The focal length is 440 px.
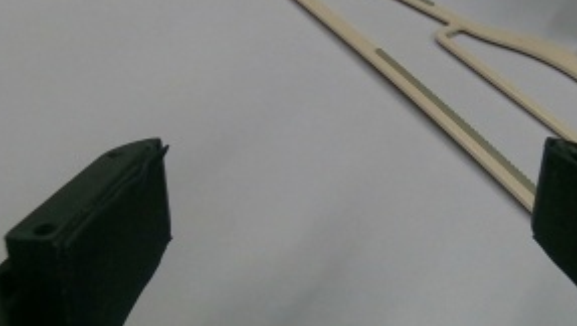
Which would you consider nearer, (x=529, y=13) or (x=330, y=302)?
(x=330, y=302)

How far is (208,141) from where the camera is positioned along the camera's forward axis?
8.36 inches

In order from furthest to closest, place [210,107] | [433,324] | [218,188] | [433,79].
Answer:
[433,79] → [210,107] → [218,188] → [433,324]

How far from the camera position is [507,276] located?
0.173 m

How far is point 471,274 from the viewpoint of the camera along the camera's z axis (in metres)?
0.174

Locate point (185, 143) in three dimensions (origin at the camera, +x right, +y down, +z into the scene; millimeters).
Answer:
(-49, -9, 211)

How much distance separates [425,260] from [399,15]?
0.611ft

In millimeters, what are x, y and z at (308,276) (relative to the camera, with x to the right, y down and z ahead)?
(8, 44, 171)

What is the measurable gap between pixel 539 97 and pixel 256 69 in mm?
165

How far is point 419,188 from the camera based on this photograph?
7.86 inches

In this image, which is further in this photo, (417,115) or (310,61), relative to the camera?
(310,61)

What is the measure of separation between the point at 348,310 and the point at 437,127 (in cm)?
11.1

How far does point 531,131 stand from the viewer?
227mm

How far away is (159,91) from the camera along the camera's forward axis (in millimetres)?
234

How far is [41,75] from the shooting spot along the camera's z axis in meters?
0.238

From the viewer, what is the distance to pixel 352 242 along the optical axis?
0.593ft

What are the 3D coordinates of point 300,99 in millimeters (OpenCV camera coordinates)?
(7, -35, 235)

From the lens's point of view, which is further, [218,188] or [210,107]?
[210,107]

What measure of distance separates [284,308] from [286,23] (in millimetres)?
188

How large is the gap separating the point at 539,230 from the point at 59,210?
92mm

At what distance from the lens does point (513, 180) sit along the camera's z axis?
201 mm

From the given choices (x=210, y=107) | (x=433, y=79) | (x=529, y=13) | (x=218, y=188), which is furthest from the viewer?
(x=529, y=13)

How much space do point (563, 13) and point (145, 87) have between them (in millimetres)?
299
